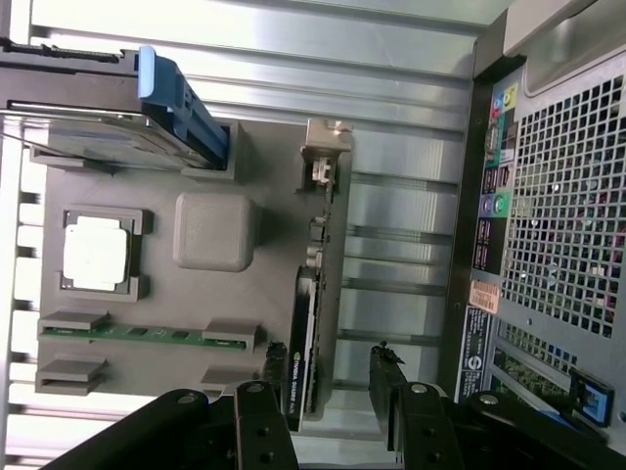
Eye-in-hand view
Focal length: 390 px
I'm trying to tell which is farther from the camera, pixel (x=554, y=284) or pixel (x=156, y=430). pixel (x=554, y=284)
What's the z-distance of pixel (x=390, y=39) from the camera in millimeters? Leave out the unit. 286
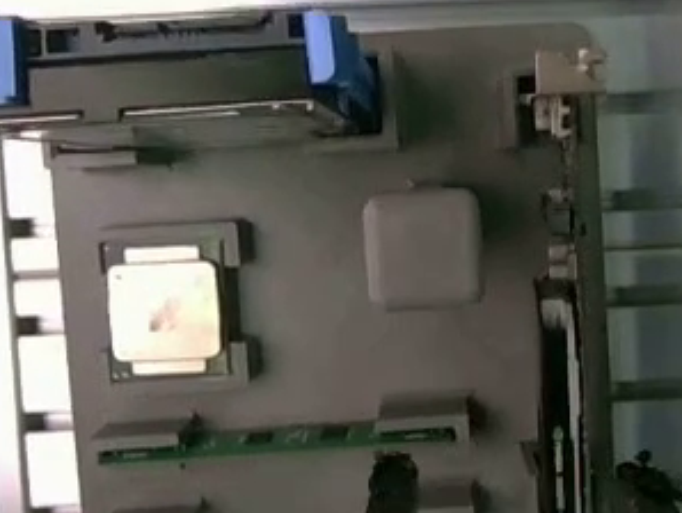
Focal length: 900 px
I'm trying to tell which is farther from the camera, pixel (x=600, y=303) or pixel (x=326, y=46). pixel (x=600, y=303)
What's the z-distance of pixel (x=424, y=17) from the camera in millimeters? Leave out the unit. 362
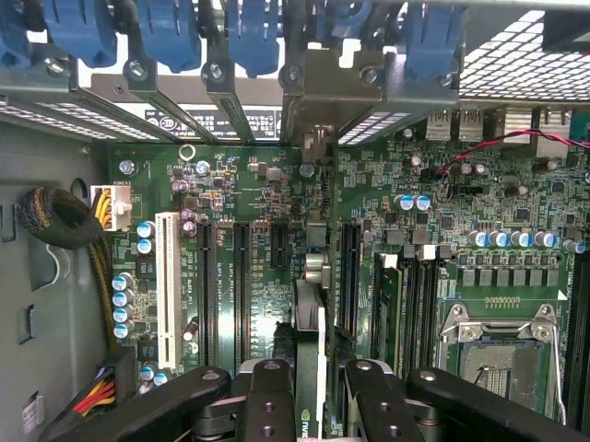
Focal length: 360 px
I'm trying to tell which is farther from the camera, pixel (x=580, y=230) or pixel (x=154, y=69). pixel (x=580, y=230)
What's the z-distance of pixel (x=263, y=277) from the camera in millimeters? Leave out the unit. 209
